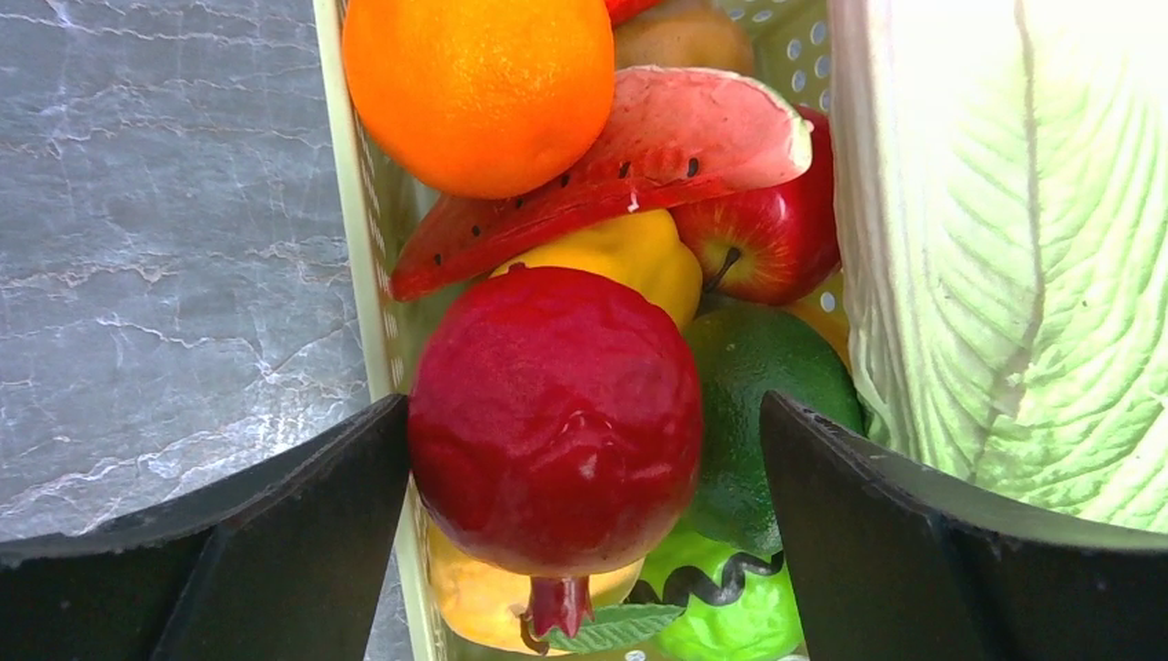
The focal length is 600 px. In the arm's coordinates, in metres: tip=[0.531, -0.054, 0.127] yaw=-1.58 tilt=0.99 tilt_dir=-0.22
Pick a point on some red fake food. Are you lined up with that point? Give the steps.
Red fake food: pixel (557, 406)
Where the gripper would land if lowered vertically: (586, 406)
Gap right in the picture: about -0.015 m
Gap up in the picture: about 0.002 m
Picture right, in the arm's axes = (cos(yaw), sin(yaw)) = (cos(-1.58), sin(-1.58)) = (-0.009, -1.000)
Picture up, in the arm's axes = (-sin(yaw), cos(yaw)) = (1.000, -0.009)
Move = gap right * picture right + gap up * picture up = -0.015 * (-0.009, -1.000) + 0.002 * (1.000, -0.009) = (0.002, 0.015) m
Target = tip + move = (0.531, -0.054) + (0.002, 0.015) = (0.533, -0.039) m
Distance to move = sqrt(0.002^2 + 0.015^2) = 0.015 m
Lined up (within 0.02 m)? 0.015 < 0.02, so yes
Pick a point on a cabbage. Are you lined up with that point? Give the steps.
Cabbage: pixel (999, 95)
Where the gripper would land if lowered vertically: (586, 406)
Gap right in the picture: about 0.083 m
Gap up in the picture: about 0.071 m
Picture right, in the arm's axes = (cos(yaw), sin(yaw)) = (cos(-1.58), sin(-1.58)) = (-0.009, -1.000)
Picture up, in the arm's axes = (-sin(yaw), cos(yaw)) = (1.000, -0.009)
Move = gap right * picture right + gap up * picture up = 0.083 * (-0.009, -1.000) + 0.071 * (1.000, -0.009) = (0.070, -0.084) m
Target = tip + move = (0.531, -0.054) + (0.070, -0.084) = (0.601, -0.138) m
Distance to move = sqrt(0.070^2 + (-0.084)^2) = 0.109 m
Lined up (within 0.02 m)? 0.109 >= 0.02, so no
